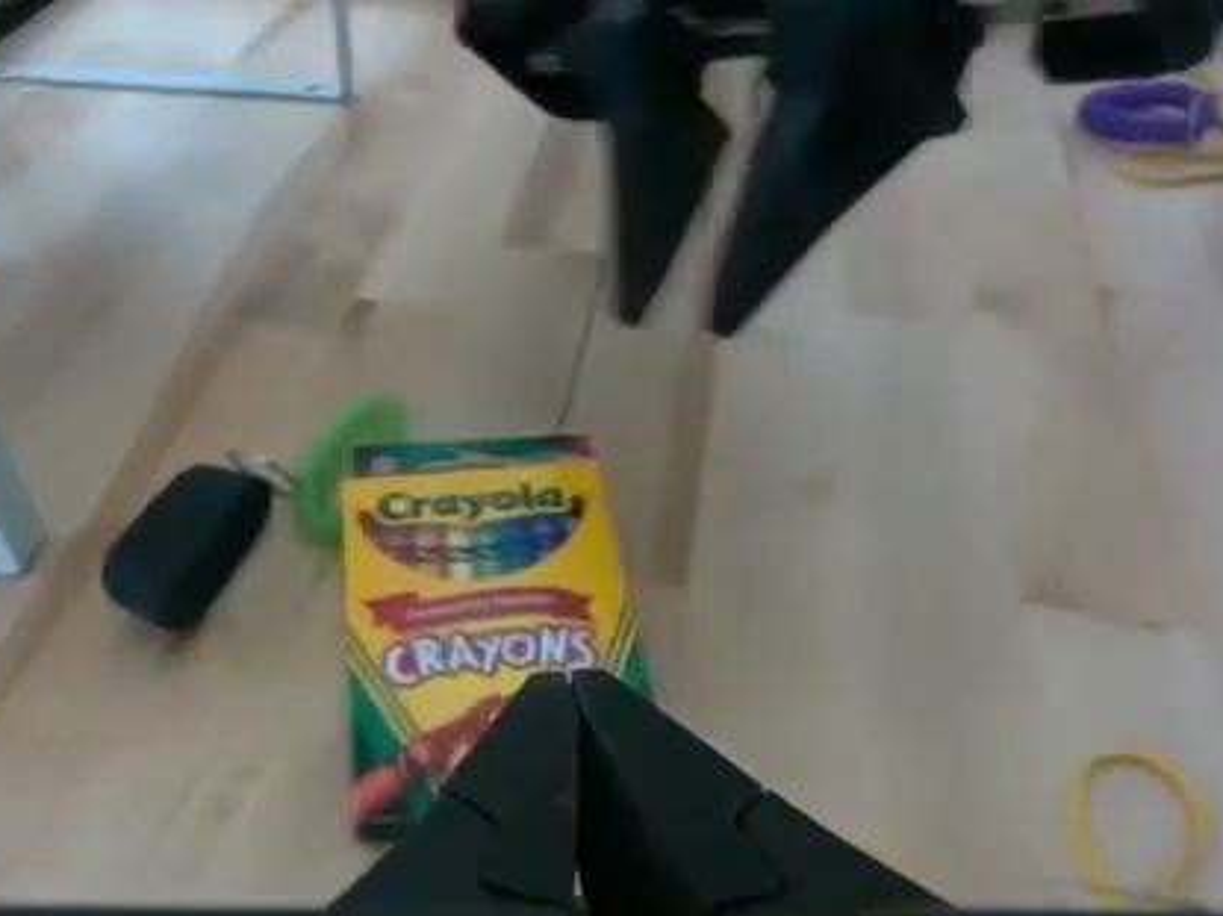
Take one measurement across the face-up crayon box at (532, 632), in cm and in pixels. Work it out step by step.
Actual span ~ 7.0 cm
Edge pixels: (349, 642), (634, 628)
Span in pixels = sqrt((634 - 349)**2 + (642 - 628)**2) = 285 px
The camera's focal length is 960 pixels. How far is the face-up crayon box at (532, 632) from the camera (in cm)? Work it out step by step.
Depth = focal length * actual span / span in pixels = 960 * 7.0 / 285 = 23.6 cm
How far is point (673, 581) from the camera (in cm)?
25.9
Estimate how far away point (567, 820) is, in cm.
7.1
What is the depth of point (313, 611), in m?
0.256
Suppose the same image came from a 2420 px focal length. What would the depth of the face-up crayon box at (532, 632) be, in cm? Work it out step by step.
Depth = focal length * actual span / span in pixels = 2420 * 7.0 / 285 = 59.4 cm
